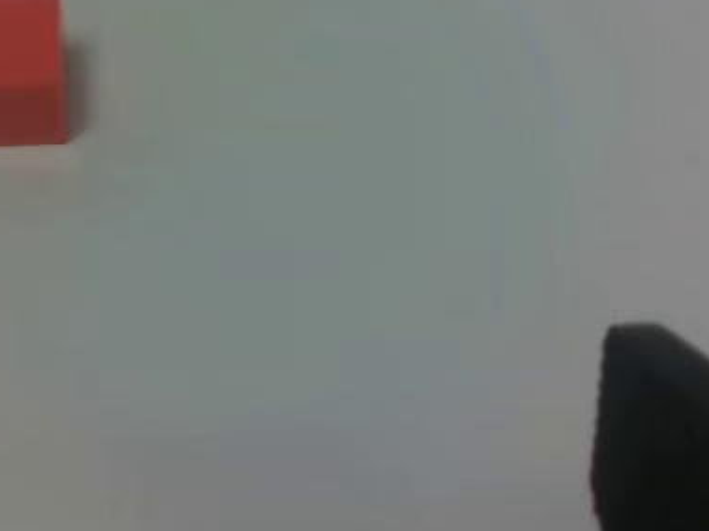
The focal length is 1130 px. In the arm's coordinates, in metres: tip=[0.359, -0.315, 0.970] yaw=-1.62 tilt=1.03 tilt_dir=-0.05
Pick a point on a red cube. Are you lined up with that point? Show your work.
Red cube: pixel (4, 68)
Where the gripper would land if lowered vertically: below the image
Gap right in the image: about -0.076 m
Gap up in the image: about 0.190 m
Image right, in the arm's axes = (cos(yaw), sin(yaw)) = (cos(-1.62), sin(-1.62)) = (-0.049, -0.999)
Image up, in the arm's axes = (-sin(yaw), cos(yaw)) = (0.999, -0.049)
Move = gap right * image right + gap up * image up = -0.076 * (-0.049, -0.999) + 0.190 * (0.999, -0.049) = (0.194, 0.067) m
Target = tip + move = (0.359, -0.315) + (0.194, 0.067) = (0.553, -0.248) m
Length of the move = sqrt(0.194^2 + 0.067^2) = 0.205 m
Lined up (within 0.02 m)? 0.205 >= 0.02, so no
